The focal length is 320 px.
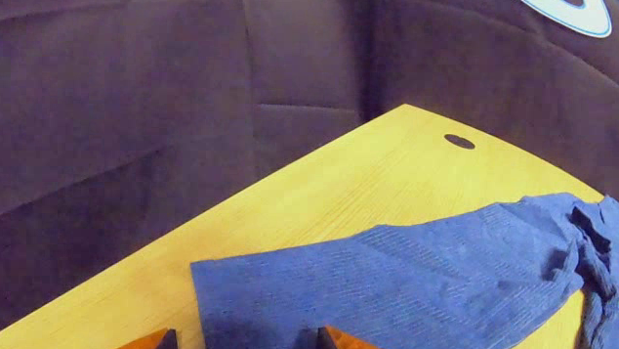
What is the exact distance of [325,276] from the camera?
0.192 metres

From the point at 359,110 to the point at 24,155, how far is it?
749mm

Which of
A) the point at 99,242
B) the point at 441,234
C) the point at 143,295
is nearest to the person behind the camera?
the point at 143,295

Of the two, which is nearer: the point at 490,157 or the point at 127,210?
the point at 490,157

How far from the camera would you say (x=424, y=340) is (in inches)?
5.78

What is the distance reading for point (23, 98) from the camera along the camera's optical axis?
36.3 cm

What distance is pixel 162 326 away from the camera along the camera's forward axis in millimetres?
144

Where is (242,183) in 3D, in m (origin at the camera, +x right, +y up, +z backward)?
(-0.176, -0.025, -0.814)

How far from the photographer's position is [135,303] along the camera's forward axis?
0.510 ft

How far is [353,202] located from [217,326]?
0.172 metres

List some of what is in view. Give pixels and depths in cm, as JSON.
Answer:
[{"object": "blue long-sleeved garment", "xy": [440, 280], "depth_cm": 19.3}, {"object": "yellow wooden table", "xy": [305, 201], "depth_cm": 27.3}, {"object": "black cloth wall", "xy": [60, 113], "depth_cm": 42.9}]

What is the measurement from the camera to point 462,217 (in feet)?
0.880

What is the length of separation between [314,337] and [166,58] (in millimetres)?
631

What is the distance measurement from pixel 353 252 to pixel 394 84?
1.924 ft

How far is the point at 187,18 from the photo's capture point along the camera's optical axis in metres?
0.561

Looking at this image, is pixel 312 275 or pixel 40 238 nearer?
pixel 312 275

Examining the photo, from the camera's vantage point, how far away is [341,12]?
2.110 ft

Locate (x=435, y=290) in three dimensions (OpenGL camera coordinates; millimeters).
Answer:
(88, -82, -184)
